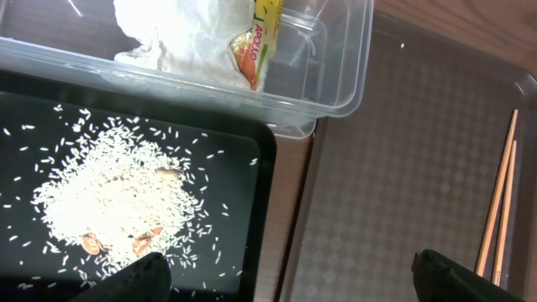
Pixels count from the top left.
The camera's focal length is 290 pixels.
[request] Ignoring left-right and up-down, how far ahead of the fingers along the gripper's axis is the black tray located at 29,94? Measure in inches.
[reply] Approximately 7.6 inches
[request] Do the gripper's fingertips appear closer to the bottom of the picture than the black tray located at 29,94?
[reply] Yes
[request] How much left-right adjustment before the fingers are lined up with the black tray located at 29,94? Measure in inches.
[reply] Left by 9.3 inches
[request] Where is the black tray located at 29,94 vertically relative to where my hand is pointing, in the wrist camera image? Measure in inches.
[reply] Up by 0.5 inches
